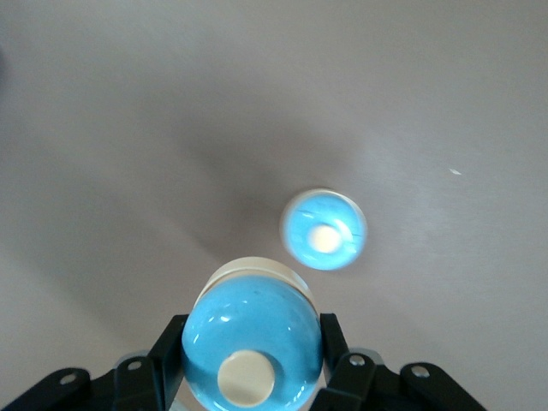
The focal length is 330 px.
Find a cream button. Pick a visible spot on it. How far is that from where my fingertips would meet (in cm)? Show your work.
Where the fingertips would meet: at (254, 327), depth ~ 16.4 cm
Cream button: at (246, 376), depth ~ 11.0 cm
Ahead = object depth - fingertip depth = 11.0 - 16.4 = -5.4 cm
Right of the fingertips ~ 0.1 cm
Down from the fingertips ~ -0.3 cm
Distance = sqrt(ahead**2 + right**2 + down**2) = sqrt((-5.4)**2 + 0.1**2 + (-0.3)**2) = 5.4 cm
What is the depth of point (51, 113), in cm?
29.4
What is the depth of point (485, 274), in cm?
26.3
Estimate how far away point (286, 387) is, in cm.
11.3
